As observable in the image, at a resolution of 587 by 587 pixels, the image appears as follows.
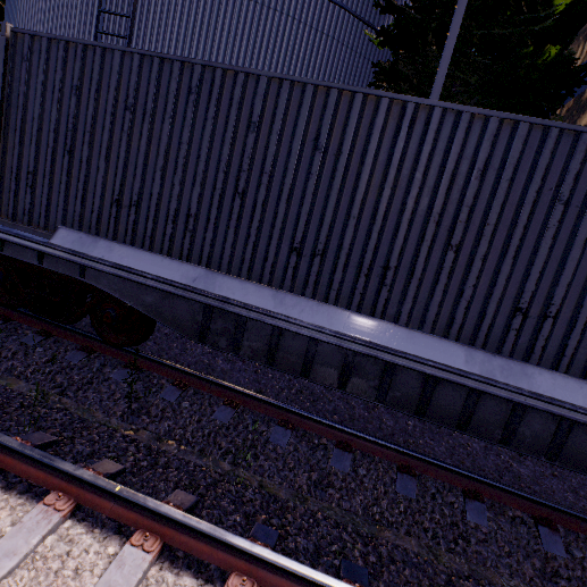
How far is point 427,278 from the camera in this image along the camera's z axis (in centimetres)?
400

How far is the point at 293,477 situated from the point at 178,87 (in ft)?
15.5

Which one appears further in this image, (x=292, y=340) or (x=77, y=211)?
(x=77, y=211)

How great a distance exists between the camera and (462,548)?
11.8 feet

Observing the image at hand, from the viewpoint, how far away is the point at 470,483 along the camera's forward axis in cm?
430

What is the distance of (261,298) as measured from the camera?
4355 millimetres

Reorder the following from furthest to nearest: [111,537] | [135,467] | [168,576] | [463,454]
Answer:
[463,454], [135,467], [111,537], [168,576]

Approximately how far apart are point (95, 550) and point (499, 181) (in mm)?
4724

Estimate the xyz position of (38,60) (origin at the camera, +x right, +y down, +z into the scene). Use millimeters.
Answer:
(-3386, -3094, 4834)

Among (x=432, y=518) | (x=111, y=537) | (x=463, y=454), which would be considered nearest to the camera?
(x=111, y=537)

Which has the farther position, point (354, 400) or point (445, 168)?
point (354, 400)

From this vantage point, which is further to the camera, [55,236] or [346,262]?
[55,236]

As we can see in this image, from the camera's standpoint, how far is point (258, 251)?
4.45m

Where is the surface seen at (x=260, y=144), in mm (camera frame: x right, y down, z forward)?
(-382, -1752, 4247)

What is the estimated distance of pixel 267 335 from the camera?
4.46m

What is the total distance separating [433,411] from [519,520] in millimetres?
1516

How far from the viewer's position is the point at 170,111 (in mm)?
4433

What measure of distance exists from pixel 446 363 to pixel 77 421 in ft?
13.4

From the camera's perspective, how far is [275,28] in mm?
10124

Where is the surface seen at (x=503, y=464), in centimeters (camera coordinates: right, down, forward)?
(295, 240, 508)

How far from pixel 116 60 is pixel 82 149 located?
1.19m

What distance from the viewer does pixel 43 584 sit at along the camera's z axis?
2413mm

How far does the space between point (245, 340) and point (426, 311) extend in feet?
7.12
